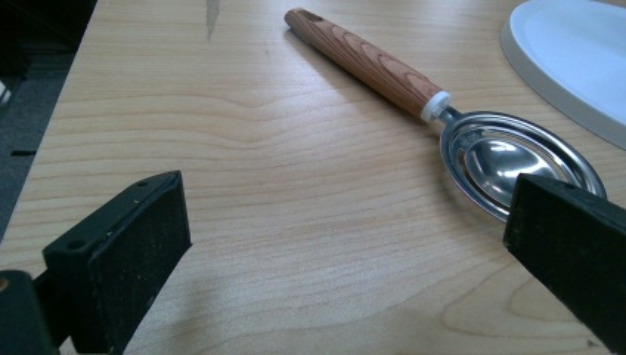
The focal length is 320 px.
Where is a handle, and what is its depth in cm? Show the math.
Position in the image: (387, 76)
Edges: (356, 75), (375, 46)
Apparent span = sqrt((375 - 356)^2 + (75 - 46)^2) = 35 px
Real span ≈ 2.0 cm
Depth = focal length * real span / apparent span = 320 * 2.0 / 35 = 18.3 cm
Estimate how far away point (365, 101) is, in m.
0.180
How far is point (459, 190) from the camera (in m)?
0.149
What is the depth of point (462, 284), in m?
0.120
